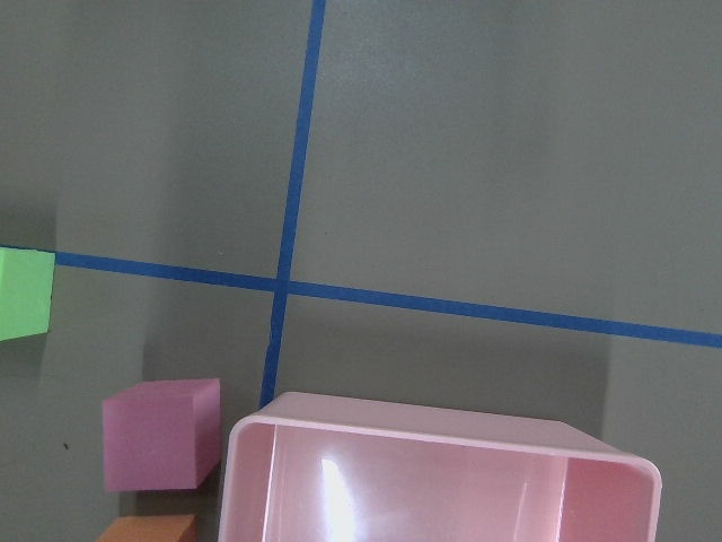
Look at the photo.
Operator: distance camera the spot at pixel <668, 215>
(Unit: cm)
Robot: 40.1
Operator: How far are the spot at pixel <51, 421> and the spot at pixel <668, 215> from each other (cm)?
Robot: 50.2
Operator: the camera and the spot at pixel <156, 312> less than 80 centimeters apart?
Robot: Yes
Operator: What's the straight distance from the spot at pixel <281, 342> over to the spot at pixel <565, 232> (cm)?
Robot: 23.5
